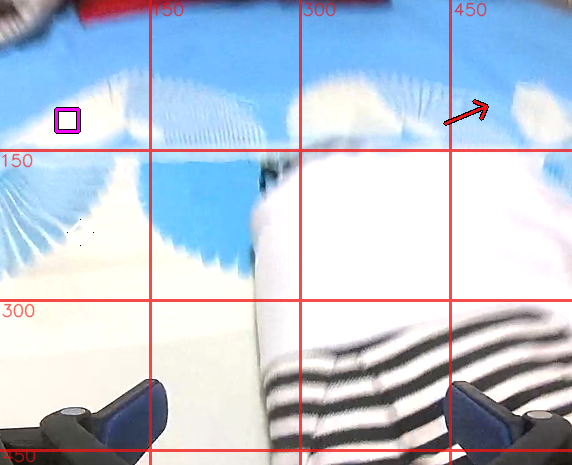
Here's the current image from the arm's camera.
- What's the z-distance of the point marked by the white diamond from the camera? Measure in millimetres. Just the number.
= 364
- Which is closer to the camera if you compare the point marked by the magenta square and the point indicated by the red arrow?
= point marked by the magenta square
